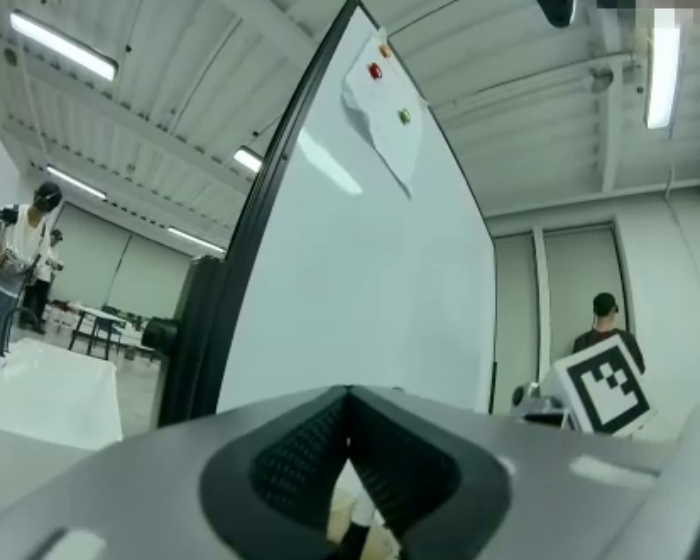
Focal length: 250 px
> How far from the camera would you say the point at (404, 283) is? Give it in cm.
The distance between the lens and the point at (404, 283) is 38.0cm.
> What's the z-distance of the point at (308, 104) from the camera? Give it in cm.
From where the picture was taken, the point at (308, 104) is about 23.3cm away.
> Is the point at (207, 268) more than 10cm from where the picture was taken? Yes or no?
Yes.
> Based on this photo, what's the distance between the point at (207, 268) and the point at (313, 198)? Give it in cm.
The distance of the point at (207, 268) from the point at (313, 198) is about 12.7cm.
